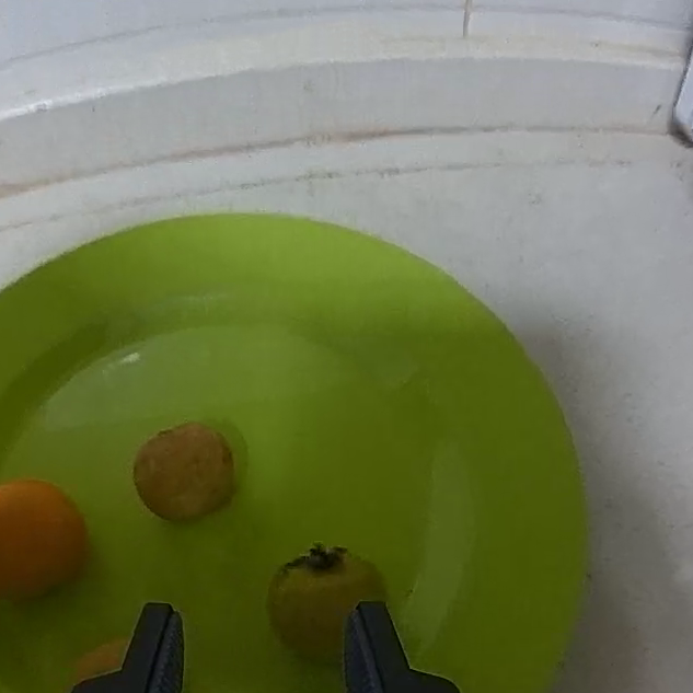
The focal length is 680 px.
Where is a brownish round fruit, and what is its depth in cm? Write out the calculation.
Position in the image: (185, 471)
Edges: (136, 490), (234, 457)
Apparent size = √((234 − 136)² + (490 − 457)²) = 103 px
True size ≈ 2.9 cm
Distance from the camera = focal length × true size ÷ apparent size = 680 × 2.9 ÷ 103 = 19.1 cm
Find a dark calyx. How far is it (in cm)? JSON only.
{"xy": [321, 557], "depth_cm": 16.3}
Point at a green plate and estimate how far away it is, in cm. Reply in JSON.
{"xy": [473, 389], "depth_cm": 20.2}
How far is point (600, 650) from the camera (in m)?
0.170
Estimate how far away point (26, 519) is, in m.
0.172
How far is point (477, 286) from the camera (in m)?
0.246
